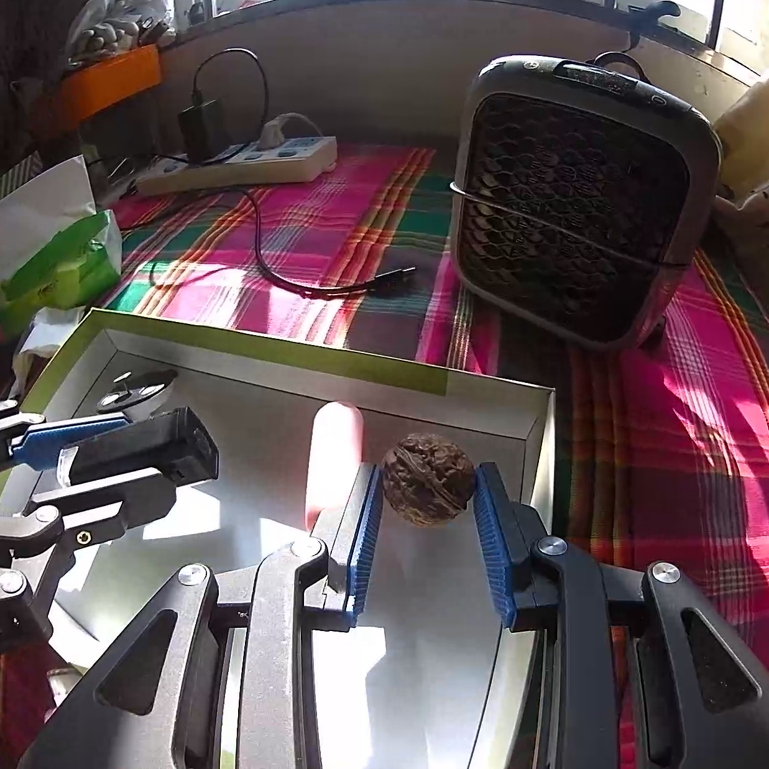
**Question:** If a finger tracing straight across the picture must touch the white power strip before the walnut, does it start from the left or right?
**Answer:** Left

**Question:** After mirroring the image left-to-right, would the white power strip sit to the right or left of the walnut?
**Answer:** Right

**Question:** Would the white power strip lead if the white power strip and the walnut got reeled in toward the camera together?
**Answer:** No

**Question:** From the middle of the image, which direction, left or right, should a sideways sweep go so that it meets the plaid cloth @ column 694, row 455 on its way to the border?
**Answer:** Right

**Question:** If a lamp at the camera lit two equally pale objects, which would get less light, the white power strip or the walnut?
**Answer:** The white power strip

